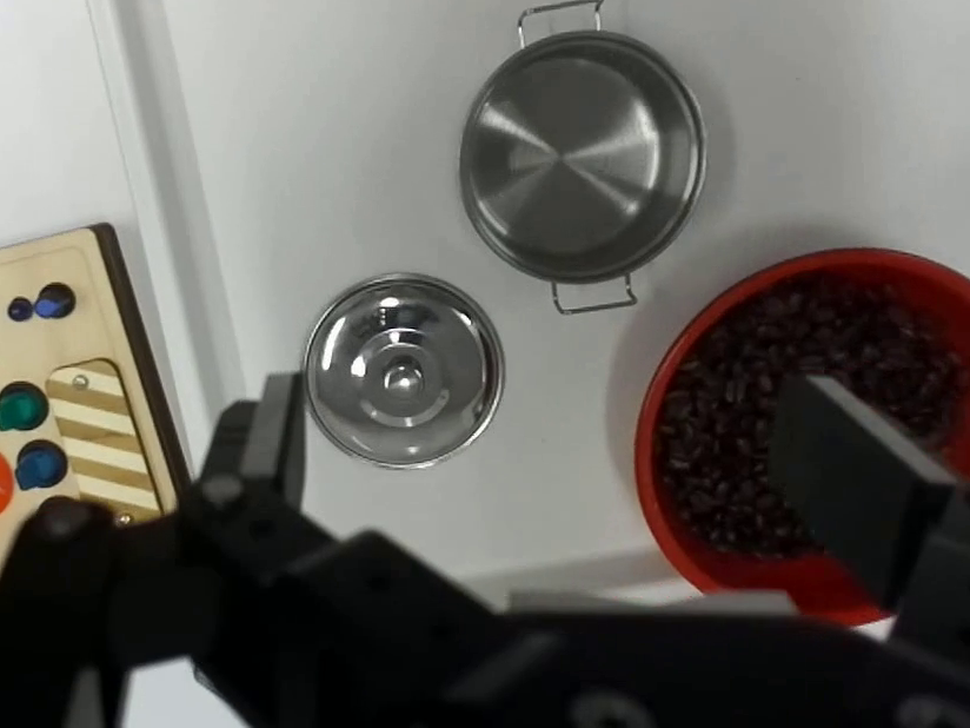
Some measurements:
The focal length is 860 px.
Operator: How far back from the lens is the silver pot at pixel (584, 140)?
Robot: 0.373 meters.
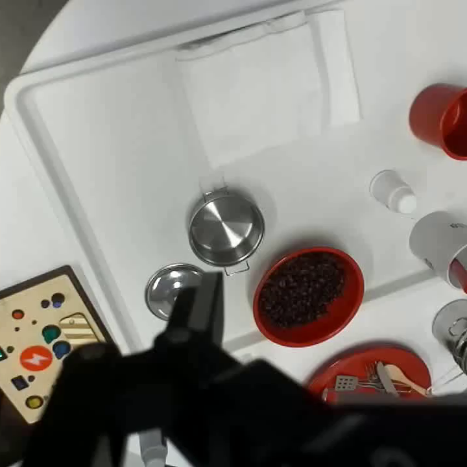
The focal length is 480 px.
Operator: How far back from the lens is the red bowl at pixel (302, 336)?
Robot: 0.705 meters.
